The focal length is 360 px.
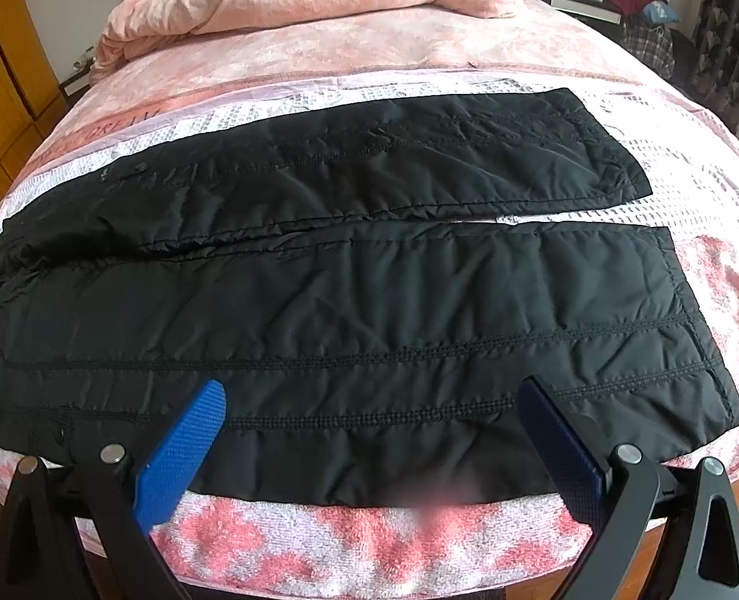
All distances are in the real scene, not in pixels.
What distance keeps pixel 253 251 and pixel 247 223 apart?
0.03 meters

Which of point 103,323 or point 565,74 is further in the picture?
point 565,74

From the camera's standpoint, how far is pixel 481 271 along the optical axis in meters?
0.24

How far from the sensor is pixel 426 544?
0.538 feet

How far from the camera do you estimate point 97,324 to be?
0.808ft

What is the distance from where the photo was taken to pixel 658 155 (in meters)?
0.32

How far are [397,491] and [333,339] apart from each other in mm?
105

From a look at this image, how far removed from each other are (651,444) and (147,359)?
0.37 metres

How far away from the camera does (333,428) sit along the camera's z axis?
0.20 metres

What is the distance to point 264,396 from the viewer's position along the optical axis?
214 mm

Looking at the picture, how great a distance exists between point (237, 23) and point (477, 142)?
2.720ft

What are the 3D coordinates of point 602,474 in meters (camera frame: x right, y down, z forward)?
(0.054, 0.042, 0.062)

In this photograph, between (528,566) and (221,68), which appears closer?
(528,566)

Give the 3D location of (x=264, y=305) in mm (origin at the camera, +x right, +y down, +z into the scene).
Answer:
(-75, 5, 245)

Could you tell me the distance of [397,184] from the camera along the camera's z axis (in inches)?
10.91

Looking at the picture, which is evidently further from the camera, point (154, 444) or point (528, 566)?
point (528, 566)

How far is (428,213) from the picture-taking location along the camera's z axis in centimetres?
26.6

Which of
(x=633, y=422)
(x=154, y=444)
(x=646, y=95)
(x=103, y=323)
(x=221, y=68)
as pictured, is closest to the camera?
(x=154, y=444)

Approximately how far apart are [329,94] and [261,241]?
28.0cm

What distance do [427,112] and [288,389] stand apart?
28.8cm

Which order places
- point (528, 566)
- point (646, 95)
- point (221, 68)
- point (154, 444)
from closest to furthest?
point (154, 444) → point (528, 566) → point (646, 95) → point (221, 68)

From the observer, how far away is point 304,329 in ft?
0.77

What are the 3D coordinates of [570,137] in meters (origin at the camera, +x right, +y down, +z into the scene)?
(0.204, -0.162, 0.288)
